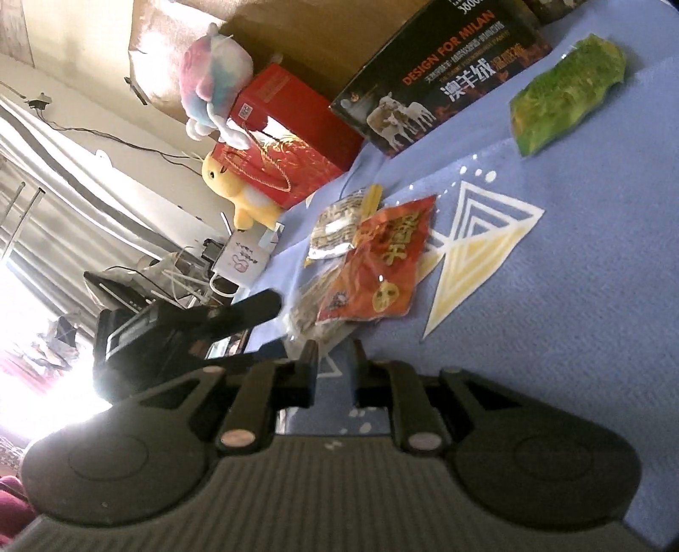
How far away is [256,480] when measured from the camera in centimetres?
4.5

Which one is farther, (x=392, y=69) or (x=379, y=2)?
(x=379, y=2)

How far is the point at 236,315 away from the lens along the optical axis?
17.1 cm

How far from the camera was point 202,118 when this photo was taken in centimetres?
41.9

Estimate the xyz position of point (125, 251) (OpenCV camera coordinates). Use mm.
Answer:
(-1290, -139, 1680)

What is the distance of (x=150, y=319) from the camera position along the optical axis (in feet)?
0.52

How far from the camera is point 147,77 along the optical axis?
545mm

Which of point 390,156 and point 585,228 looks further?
point 390,156

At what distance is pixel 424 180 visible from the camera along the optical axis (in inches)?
8.39

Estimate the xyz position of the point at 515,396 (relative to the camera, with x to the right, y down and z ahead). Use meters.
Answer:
(0.046, 0.031, 0.066)

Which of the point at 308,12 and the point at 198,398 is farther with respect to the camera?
the point at 308,12

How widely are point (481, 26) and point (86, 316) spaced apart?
216.6 centimetres

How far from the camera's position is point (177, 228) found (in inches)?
36.69

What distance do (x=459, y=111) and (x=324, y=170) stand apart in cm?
26.4

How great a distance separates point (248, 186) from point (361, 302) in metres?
0.51

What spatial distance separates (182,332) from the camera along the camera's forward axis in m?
0.17

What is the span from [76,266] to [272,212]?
1.76 m

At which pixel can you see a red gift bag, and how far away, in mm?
[289,149], 451 mm
